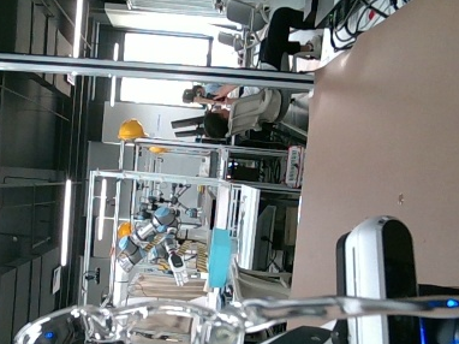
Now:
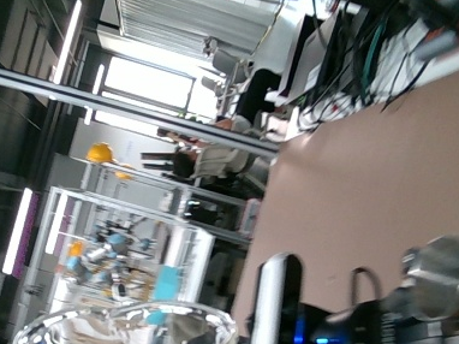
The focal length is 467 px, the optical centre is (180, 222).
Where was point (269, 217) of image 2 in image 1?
[316, 153]
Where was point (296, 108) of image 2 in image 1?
[326, 29]
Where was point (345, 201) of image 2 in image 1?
[403, 109]
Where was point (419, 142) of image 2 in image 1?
out of view
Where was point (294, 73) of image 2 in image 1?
out of view
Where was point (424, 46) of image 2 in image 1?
out of view
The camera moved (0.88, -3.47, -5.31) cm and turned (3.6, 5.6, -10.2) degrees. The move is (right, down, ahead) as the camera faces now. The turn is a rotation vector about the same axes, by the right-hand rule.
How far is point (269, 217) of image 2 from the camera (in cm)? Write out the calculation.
Match in image 1: (316, 153)
Lens distortion: small
Without the rotation = (316, 153) rotated by (-3.6, -5.6, 10.2) degrees = (274, 204)
Disparity in y = 204 - 217 = -13 px
Pixels from centre = 204 - 222 = -18 px
Depth = (focal length * move down - pixels from centre * move ahead) / disparity = (467 * (-3.47) - (-18) * (-5.31)) / (-13) = (-1620.49 - 95.58) / (-13) = -1716.07 / (-13) = 132.0 cm
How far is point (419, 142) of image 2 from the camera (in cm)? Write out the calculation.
Match in image 1: out of view, so can't triangulate
Depth by eye: about 63.6 cm
